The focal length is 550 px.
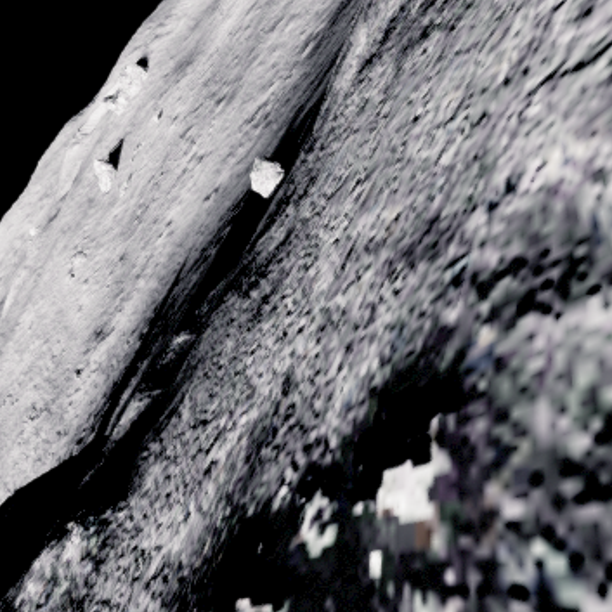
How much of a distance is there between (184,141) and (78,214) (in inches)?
1032

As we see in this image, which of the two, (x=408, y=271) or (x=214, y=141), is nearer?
(x=408, y=271)

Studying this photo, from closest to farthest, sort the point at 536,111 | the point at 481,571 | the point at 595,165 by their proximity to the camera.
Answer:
the point at 481,571 → the point at 595,165 → the point at 536,111

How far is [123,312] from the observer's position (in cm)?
3823

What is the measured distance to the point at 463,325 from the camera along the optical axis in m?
0.97

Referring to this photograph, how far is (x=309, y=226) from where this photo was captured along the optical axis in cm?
225

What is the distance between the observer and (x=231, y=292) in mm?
3208

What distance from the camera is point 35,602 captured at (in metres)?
2.97

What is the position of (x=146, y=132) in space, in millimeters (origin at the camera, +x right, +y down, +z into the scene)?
(-15217, -17061, 55546)

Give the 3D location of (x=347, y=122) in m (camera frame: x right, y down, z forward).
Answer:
(0.19, -0.81, 2.39)

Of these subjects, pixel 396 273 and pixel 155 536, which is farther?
pixel 155 536

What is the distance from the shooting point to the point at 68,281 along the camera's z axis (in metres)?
57.4

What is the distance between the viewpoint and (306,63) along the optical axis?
2498 centimetres

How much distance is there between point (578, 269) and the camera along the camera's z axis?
808mm

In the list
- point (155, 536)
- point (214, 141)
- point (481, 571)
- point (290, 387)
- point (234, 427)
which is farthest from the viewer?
point (214, 141)

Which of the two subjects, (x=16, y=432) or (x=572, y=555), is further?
(x=16, y=432)

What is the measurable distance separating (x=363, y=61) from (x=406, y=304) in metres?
1.86

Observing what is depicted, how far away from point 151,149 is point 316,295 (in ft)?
174

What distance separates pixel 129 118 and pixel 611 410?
70.2 meters

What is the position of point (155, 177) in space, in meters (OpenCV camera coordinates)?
(-11.99, -10.59, 46.52)

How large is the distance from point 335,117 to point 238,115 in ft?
106

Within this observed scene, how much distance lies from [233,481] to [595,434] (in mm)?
1238

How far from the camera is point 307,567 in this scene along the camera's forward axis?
1147mm
